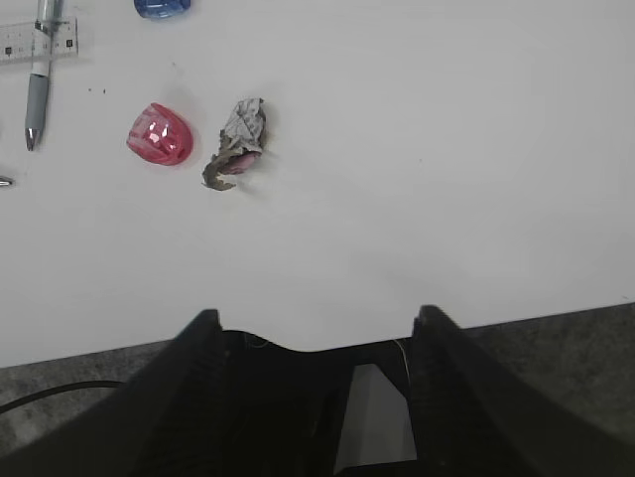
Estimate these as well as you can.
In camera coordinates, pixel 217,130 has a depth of 34.6 centimeters.
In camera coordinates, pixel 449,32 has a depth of 31.9 centimeters.
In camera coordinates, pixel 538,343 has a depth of 100.6 centimeters.
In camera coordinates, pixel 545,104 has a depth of 31.0 centimeters.
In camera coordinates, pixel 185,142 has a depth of 33.8 centimeters.
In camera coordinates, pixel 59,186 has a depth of 36.7 centimeters.
